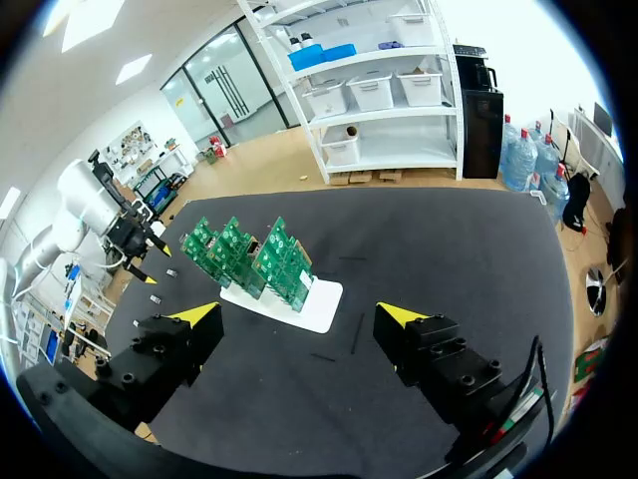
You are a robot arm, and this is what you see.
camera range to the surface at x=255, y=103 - 3.07 m
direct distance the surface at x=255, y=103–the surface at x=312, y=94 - 2.43 m
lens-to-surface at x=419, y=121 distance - 1.42 m
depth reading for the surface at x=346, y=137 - 1.42 m
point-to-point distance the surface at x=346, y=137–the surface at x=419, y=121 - 0.71 m
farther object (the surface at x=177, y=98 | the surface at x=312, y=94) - The surface at x=177, y=98
